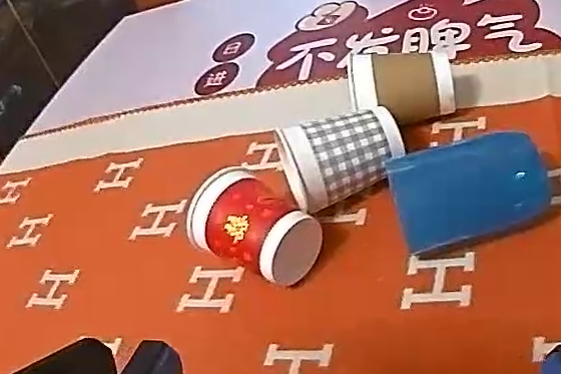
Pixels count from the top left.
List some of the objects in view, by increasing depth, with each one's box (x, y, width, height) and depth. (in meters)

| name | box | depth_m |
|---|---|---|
| red paper cup | [186, 167, 137, 120] | 0.427 |
| checkered paper cup | [276, 106, 129, 108] | 0.452 |
| brown paper cup | [349, 50, 108, 75] | 0.503 |

